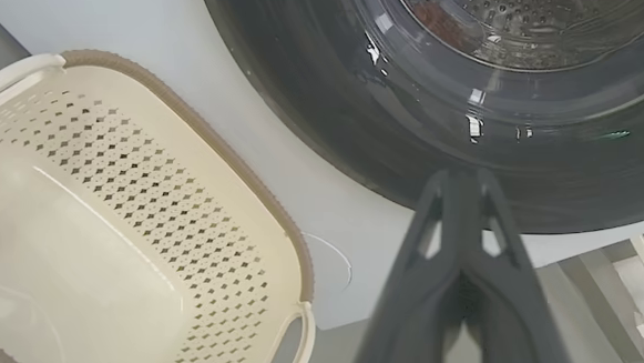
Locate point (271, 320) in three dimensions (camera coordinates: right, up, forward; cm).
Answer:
(-3.9, -11.7, 52.1)

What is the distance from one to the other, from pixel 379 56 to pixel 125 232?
29.6 cm

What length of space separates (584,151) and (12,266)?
0.447m

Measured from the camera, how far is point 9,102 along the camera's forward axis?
39.9 cm

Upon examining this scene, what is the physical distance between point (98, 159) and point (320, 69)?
230mm

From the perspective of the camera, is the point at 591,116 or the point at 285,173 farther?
the point at 285,173

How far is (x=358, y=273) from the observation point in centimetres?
59.5

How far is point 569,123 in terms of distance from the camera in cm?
39.4

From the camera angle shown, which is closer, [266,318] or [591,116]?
[591,116]

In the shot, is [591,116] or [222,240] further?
[222,240]

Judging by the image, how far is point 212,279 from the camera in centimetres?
57.4

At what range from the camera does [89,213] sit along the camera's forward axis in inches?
21.68

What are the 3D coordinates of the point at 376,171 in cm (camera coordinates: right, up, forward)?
(4.2, 0.7, 43.3)

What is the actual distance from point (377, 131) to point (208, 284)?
24.9 cm

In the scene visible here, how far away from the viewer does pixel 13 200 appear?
51.0cm

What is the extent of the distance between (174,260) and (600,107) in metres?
0.415

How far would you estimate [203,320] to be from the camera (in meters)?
0.573

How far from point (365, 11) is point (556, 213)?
220 mm

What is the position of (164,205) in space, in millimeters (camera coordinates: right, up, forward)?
(-135, -19, 547)

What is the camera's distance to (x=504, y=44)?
0.405 m

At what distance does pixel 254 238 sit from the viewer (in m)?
0.543
